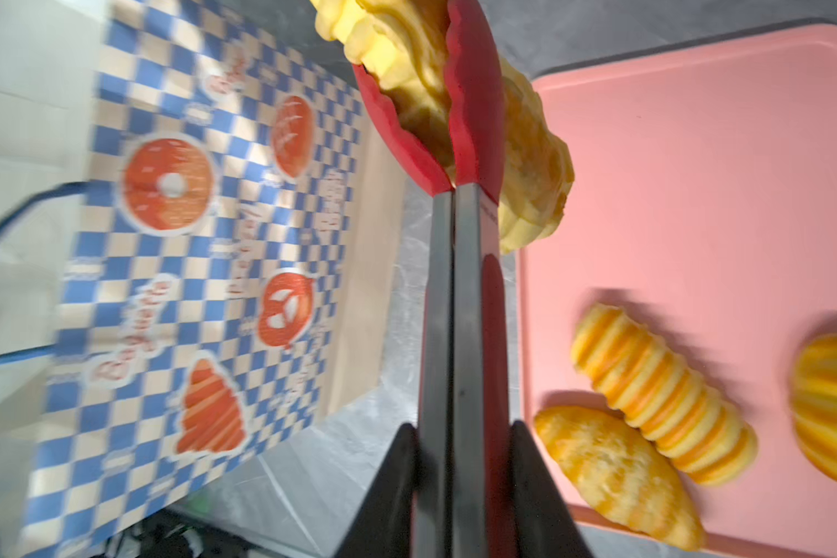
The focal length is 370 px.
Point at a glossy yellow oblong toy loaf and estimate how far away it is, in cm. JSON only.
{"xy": [628, 482], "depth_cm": 28.1}
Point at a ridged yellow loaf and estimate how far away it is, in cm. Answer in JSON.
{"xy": [647, 383], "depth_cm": 28.6}
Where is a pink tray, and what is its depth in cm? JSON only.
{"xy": [724, 229], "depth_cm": 30.7}
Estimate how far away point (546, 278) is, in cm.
35.6
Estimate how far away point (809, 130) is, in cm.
29.0
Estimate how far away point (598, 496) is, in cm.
28.9
